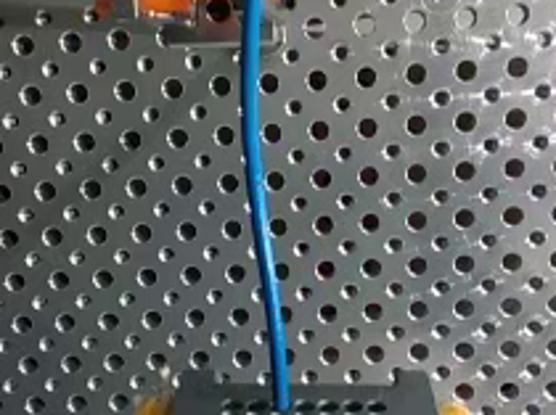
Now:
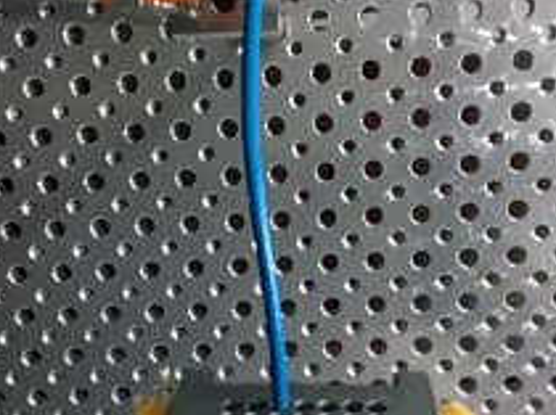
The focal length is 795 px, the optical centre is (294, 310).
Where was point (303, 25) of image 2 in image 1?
[298, 32]
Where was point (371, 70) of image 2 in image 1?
[367, 77]
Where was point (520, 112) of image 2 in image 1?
[515, 119]
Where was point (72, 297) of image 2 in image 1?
[69, 304]
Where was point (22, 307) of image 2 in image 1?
[19, 315]
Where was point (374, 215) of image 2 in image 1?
[370, 222]
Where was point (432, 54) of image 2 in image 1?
[428, 61]
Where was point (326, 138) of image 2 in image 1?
[322, 146]
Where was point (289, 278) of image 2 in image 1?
[286, 286]
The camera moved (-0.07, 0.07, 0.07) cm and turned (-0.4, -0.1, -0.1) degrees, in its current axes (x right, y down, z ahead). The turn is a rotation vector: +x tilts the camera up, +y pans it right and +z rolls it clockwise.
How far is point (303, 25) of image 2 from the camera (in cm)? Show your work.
Match in image 1: (298, 32)
Lens distortion: small
Corrected for the turn = (298, 32) rotated by (0.4, 0.1, 0.1) degrees = (300, 26)
Parallax in x = 300 - 303 = -3 px, too small to triangulate
Estimated depth ~ 32.0 cm
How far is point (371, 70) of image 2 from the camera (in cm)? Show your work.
Match in image 1: (367, 77)
Lens distortion: small
Corrected for the turn = (367, 77) rotated by (0.4, 0.1, 0.1) degrees = (369, 71)
Parallax in x = 369 - 371 = -2 px, too small to triangulate
Estimated depth ~ 32.9 cm
